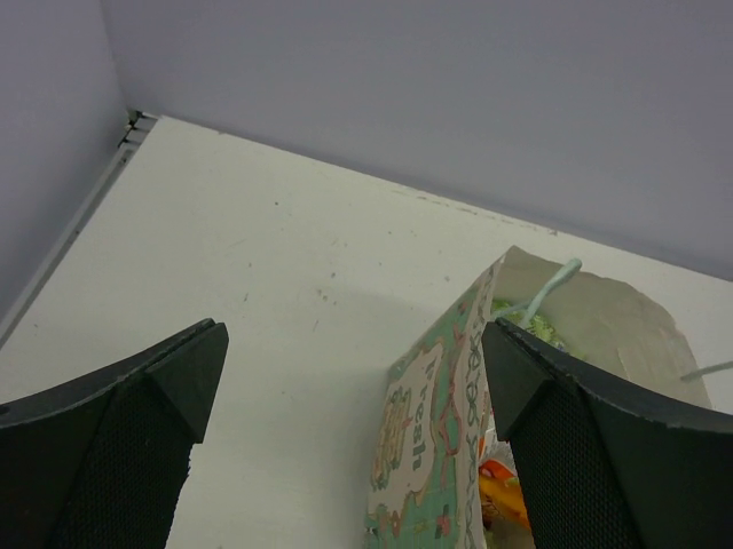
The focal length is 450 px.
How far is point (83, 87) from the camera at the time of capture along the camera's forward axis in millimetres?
550

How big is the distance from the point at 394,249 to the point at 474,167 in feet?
0.60

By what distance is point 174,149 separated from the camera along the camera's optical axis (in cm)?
64.1

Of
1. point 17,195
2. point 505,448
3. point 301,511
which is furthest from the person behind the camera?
point 17,195

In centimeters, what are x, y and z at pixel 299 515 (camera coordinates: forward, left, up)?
(42.7, 7.2, -22.9)

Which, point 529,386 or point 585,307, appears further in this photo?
point 585,307

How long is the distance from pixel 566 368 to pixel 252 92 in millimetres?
637

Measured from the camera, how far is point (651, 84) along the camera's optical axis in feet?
1.78

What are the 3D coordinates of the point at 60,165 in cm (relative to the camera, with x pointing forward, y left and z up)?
(54.1, 38.5, 13.9)

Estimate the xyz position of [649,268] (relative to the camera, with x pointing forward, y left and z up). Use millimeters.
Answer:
(756, -471, 17)

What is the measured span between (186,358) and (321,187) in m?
0.57

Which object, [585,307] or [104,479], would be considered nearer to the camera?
[104,479]

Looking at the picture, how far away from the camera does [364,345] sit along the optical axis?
544mm

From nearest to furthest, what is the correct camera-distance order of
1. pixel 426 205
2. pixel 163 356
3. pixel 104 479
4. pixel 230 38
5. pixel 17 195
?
pixel 104 479 < pixel 163 356 < pixel 17 195 < pixel 230 38 < pixel 426 205

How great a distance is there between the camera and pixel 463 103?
0.60 meters

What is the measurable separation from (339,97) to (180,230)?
27.8 centimetres

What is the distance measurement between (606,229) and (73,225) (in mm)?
792

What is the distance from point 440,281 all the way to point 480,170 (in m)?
0.19

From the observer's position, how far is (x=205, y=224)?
583 millimetres

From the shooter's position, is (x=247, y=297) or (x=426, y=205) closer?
(x=247, y=297)

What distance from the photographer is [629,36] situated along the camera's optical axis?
50.3 centimetres

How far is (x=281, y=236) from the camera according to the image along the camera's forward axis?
23.75 inches

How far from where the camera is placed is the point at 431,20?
1.694 feet
